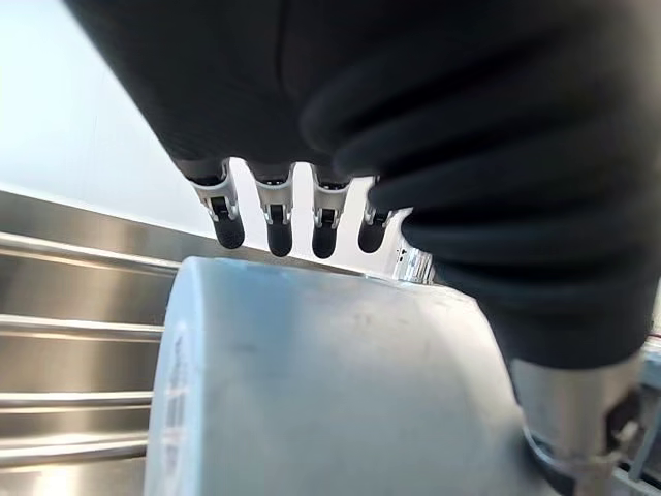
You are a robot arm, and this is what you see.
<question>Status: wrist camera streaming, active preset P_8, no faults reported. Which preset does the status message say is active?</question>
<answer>Preset P_8</answer>
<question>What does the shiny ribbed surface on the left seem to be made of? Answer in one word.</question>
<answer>Metal</answer>
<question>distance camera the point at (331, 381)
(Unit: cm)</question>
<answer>Maybe 6.8 centimetres.</answer>
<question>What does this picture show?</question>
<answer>It shows a close-up from a robot's wrist, with dark fingers with silvery joints hanging above a smooth pale object, and a shiny ribbed panel to the left.</answer>
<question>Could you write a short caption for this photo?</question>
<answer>A black robotic hand reaches over a large pale, rounded object beside a ribbed metallic surface.</answer>
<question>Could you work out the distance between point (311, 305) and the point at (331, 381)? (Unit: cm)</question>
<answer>I'd say 2.0 centimetres.</answer>
